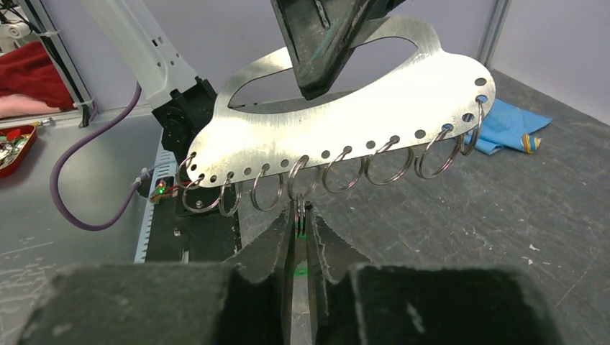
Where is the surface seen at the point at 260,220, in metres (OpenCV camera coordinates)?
(-0.061, 0.065, 0.436)

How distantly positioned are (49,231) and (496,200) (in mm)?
636

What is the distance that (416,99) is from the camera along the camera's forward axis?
0.13 metres

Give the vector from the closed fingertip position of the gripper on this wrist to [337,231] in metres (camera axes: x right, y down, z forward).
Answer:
(0.046, 0.061, 0.265)

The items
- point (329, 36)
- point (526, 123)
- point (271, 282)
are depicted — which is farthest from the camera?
point (526, 123)

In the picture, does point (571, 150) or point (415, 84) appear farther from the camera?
point (571, 150)

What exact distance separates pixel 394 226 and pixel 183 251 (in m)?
0.28

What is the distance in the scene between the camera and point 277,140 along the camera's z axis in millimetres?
151

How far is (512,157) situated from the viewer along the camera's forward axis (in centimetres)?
51.9

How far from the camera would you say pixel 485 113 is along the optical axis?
4.63 inches

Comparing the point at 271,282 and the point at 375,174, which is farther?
the point at 375,174

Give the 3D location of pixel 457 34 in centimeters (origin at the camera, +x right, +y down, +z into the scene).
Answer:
(40.8, -36.7, 81.5)

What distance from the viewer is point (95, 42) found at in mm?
624

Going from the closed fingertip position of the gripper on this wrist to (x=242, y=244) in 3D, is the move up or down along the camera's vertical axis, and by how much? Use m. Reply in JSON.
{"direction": "down", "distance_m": 0.075}

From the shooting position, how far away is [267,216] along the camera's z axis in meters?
0.44

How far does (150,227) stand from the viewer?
428mm

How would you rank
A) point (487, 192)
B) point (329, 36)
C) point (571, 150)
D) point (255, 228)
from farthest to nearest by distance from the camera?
point (571, 150)
point (487, 192)
point (255, 228)
point (329, 36)

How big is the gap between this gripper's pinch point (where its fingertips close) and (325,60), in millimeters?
74

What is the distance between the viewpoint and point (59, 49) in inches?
23.75

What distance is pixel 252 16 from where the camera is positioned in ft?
2.21

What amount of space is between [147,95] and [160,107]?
0.075 ft

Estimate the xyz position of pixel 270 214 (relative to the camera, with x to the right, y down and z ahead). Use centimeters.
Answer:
(-4.6, 5.8, 44.3)

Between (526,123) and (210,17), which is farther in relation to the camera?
(210,17)

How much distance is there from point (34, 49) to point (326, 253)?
3.226 feet

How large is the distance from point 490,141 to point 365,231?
0.30m

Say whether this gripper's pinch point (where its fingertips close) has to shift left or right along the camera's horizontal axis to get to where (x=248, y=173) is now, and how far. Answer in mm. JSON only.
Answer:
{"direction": "left", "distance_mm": 25}

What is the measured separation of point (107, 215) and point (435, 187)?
0.49 m
